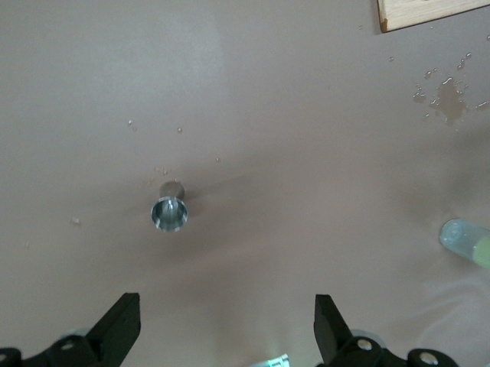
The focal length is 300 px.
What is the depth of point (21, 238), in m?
0.470
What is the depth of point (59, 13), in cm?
41.1
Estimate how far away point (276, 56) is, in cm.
48.7
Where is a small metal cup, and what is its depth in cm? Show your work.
Pixel: (169, 212)
Edges: (153, 206), (185, 206)
Size in pixels = 185 - 153 = 32 px
Physical size ≈ 4.3 cm
Depth = focal length · physical size / size in pixels = 300 · 4.3 / 32 = 40.3 cm
